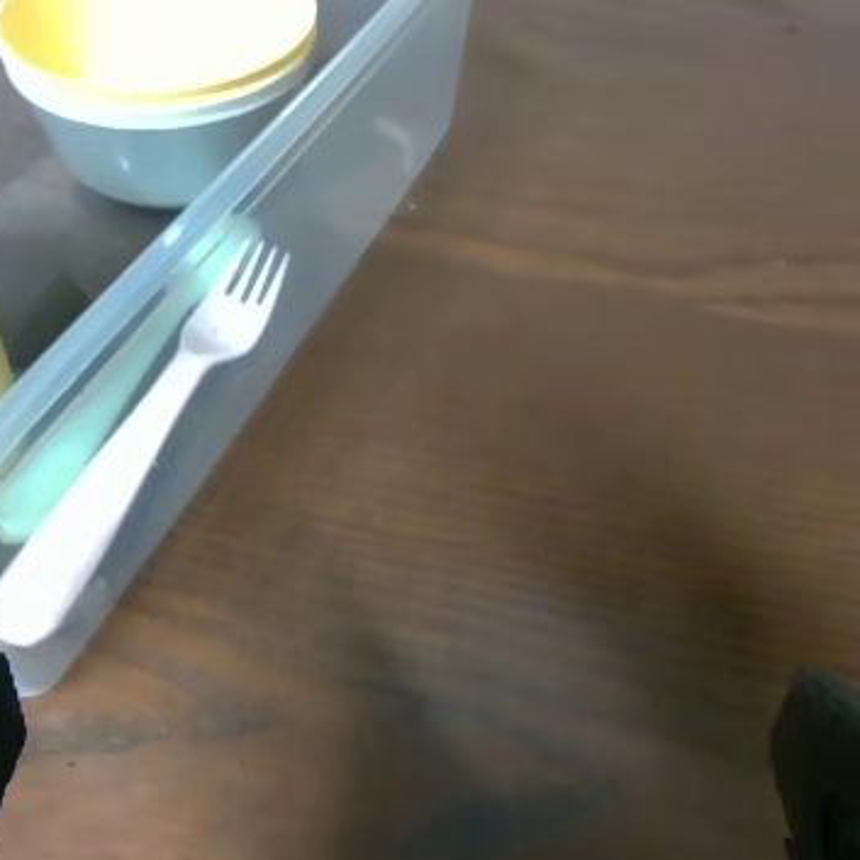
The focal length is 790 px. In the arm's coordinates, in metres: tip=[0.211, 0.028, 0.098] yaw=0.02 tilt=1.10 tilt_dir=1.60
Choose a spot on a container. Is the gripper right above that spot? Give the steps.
Container: at (347, 123)
Going straight down, the gripper lands: below the image
Offset right in the image ~ -0.012 m
Offset up in the image ~ 0.178 m
Image right, in the arm's axes = (cos(yaw), sin(yaw)) = (cos(0.02), sin(0.02)) = (1.000, 0.020)
Image up, in the arm's axes = (-sin(yaw), cos(yaw)) = (-0.020, 1.000)
Move = offset right * image right + offset up * image up = -0.012 * (1.000, 0.020) + 0.178 * (-0.020, 1.000) = (-0.016, 0.178) m
Target = tip + move = (0.211, 0.028) + (-0.016, 0.178) = (0.195, 0.206) m
Length of the move = sqrt((-0.016)**2 + 0.178**2) = 0.179 m
Lined up (within 0.02 m)? 0.179 >= 0.02, so no
